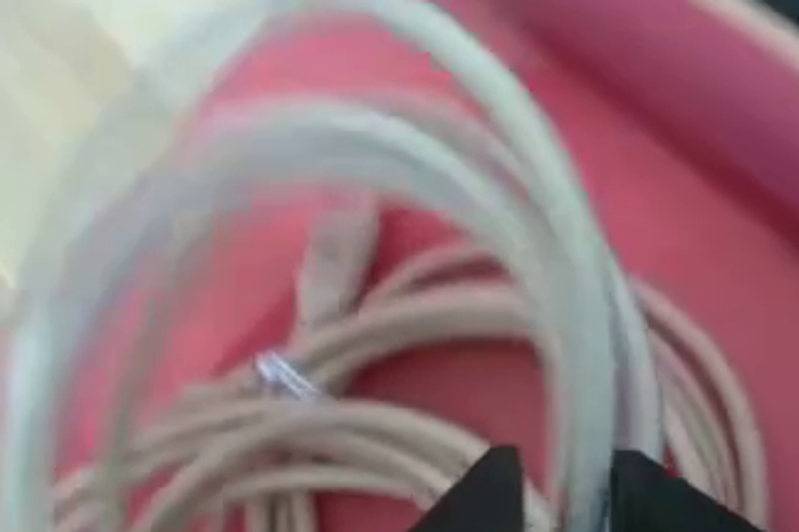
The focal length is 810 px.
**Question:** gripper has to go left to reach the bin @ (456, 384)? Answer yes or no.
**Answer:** Yes

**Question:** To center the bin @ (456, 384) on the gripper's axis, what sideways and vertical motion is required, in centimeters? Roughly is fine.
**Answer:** 2 to the left, 4 down

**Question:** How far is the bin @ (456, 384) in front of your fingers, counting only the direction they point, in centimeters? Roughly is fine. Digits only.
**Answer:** 11

